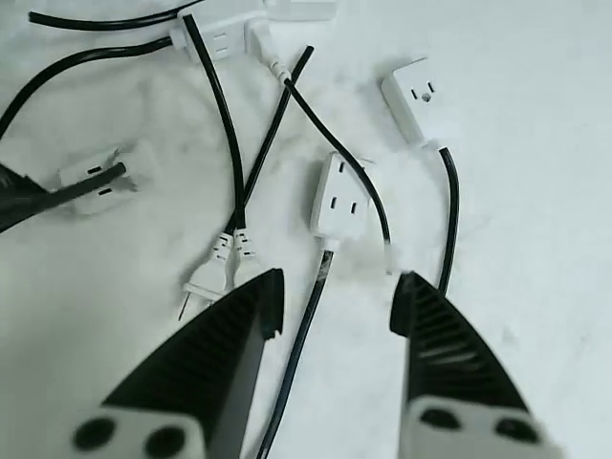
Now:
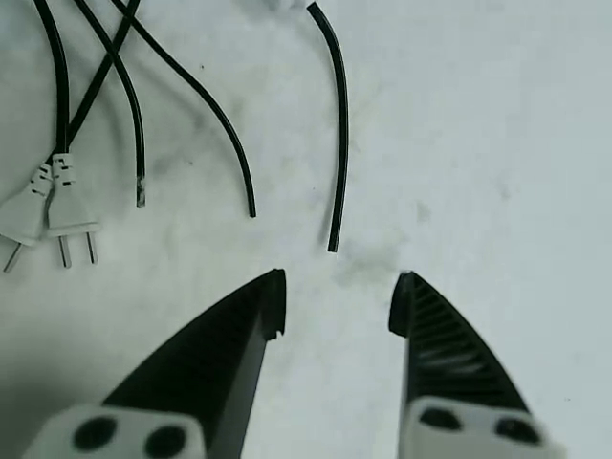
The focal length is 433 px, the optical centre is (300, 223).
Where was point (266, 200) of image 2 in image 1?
[375, 296]
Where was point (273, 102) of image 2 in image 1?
[396, 217]
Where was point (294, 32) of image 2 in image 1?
[422, 165]
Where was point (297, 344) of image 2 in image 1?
[378, 438]
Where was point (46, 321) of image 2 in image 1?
hidden
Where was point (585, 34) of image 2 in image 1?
out of view
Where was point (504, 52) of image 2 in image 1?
[593, 216]
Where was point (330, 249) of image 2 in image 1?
hidden
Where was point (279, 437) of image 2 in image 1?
out of view
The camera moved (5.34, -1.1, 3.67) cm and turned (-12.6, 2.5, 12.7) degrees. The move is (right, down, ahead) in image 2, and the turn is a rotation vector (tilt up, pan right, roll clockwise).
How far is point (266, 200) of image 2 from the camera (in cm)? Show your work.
Match in image 1: (375, 296)
Lens distortion: small
With the camera's turn undone = (375, 296) rotated by (12.6, -2.5, -12.7) degrees = (359, 185)
Parallax in x = 359 - 266 = 93 px
Pixels from centre = 359 - 300 = 59 px
Depth = (focal length * move right - pixels from centre * move ahead) / parallax = (433 * 5.34 - 59 * 3.67) / 93 = (2312.22 - 216.53) / 93 = 2095.69 / 93 = 22.5 cm
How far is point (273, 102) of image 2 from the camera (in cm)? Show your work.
Match in image 1: (396, 217)
Lens distortion: small
With the camera's turn undone = (396, 217) rotated by (12.6, -2.5, -12.7) degrees = (365, 101)
Parallax in x = 365 - 273 = 92 px
Pixels from centre = 365 - 300 = 65 px
Depth = (focal length * move right - pixels from centre * move ahead) / parallax = (433 * 5.34 - 65 * 3.67) / 92 = (2312.22 - 238.55) / 92 = 2073.67 / 92 = 22.5 cm
